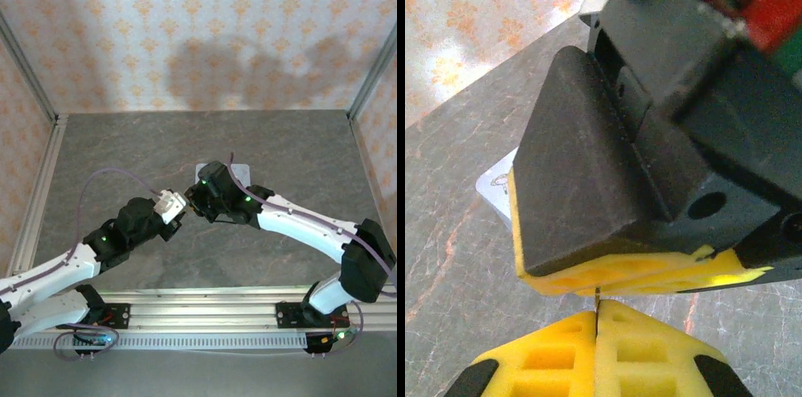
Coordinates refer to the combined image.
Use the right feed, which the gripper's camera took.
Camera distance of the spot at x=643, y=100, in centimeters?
approximately 6.3 centimeters
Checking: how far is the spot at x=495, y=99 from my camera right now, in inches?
approximately 20.8 inches
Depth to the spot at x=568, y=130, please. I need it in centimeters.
approximately 6.9 centimeters
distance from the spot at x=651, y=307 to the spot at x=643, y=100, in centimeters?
approximately 24.0 centimeters
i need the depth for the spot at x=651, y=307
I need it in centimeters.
approximately 27.4 centimeters
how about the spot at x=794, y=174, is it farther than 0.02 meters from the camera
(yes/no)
yes
